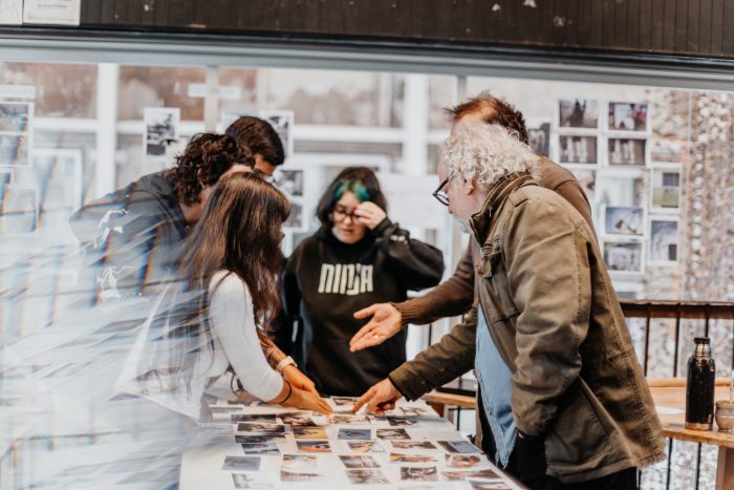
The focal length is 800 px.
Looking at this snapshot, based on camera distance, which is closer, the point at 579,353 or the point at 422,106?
the point at 579,353

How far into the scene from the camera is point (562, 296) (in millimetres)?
1767

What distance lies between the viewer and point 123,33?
3.63 m

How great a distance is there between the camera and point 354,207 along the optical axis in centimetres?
314

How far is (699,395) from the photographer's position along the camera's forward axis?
7.82ft

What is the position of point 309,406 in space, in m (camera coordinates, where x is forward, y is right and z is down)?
(2.29, -0.16, 0.46)

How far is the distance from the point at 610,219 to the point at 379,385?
7.21ft

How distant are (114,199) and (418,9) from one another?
166cm

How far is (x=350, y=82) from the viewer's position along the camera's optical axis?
592 centimetres

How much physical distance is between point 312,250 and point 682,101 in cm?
224

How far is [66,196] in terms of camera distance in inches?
153

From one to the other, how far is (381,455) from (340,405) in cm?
61

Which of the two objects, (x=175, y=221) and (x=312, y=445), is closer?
(x=312, y=445)

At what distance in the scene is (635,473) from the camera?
6.33 feet

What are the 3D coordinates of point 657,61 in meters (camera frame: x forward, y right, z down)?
(3.85, 1.39, -0.88)

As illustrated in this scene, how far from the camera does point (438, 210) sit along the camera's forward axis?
4102mm

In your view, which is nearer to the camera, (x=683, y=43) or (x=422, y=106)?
(x=683, y=43)

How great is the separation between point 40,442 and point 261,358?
570mm

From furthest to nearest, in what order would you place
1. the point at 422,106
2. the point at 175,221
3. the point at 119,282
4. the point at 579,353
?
1. the point at 422,106
2. the point at 175,221
3. the point at 119,282
4. the point at 579,353

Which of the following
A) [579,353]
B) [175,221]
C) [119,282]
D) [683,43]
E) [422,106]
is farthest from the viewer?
[422,106]

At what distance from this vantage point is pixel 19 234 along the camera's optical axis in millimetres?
2109

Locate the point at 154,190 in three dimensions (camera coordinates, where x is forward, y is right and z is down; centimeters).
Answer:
(278, -73, -19)

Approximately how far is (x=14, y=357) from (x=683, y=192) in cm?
345
